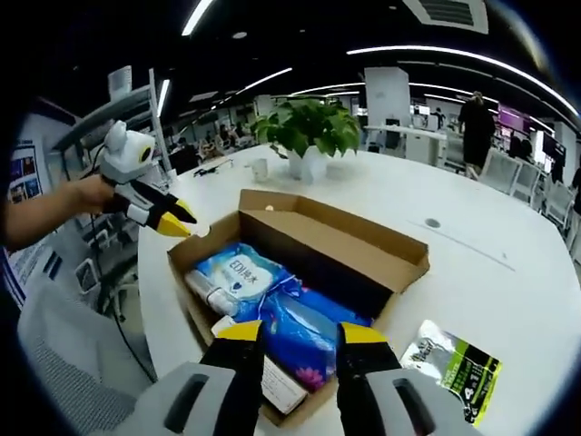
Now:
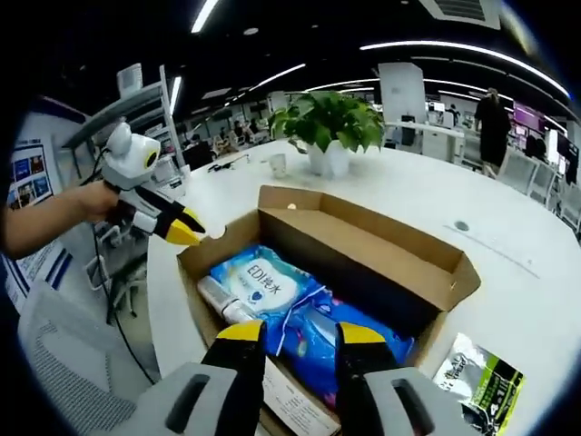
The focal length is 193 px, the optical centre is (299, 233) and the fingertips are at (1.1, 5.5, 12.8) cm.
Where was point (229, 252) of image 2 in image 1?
[213, 249]
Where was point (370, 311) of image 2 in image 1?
[334, 296]
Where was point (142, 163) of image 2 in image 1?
[136, 158]
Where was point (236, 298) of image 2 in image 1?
[219, 287]
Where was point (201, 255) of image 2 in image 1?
[189, 252]
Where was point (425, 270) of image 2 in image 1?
[388, 261]
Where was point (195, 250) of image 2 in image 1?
[183, 247]
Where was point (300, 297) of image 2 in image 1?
[273, 284]
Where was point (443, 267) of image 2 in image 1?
[407, 259]
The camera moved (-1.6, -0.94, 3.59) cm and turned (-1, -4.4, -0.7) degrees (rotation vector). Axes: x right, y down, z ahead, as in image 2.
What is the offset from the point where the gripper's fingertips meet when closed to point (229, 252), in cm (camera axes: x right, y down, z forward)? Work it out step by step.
Match in image 1: (213, 249)
Lens distortion: small
Corrected for the turn = (213, 249) rotated by (1, 4.4, 0.7) degrees = (230, 244)
Shift in y = 244 - 252 = -8 px, too small to triangulate
Depth by eye ≈ 29.5 cm
Right of the camera ≈ -11.3 cm
Down from the camera ≈ 3.0 cm
From the fingertips = (right, down, depth) - fingertips = (-11.3, 3.0, 29.5) - (1.1, 5.5, 12.8) = (-12.4, -2.5, 16.7) cm
Is that point where the fingertips would close? no
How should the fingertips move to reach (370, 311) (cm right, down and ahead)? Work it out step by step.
Match in image 1: (334, 296)
Lens distortion: too large to triangulate
Depth by eye ≈ 18.0 cm
Right of the camera ≈ 7.5 cm
Down from the camera ≈ 8.1 cm
From the fingertips = (right, down, depth) - fingertips = (7.5, 8.1, 18.0) - (1.1, 5.5, 12.8) = (6.4, 2.6, 5.2) cm
Is that point where the fingertips would close? no
